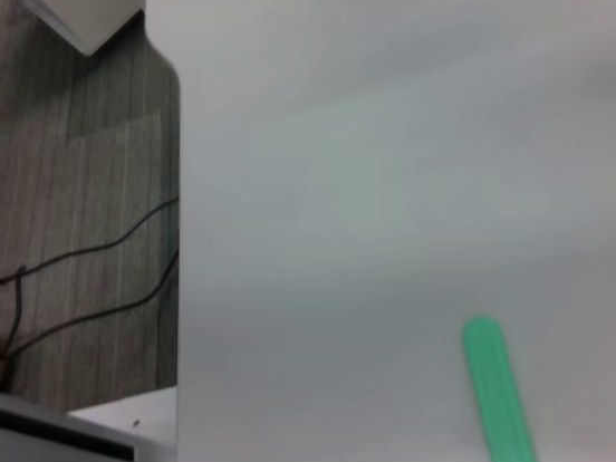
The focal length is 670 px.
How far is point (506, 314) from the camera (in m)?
0.270
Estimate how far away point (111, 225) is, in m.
1.416
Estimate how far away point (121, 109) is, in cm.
157.5
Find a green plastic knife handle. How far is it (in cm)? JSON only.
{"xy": [511, 453], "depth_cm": 24.2}
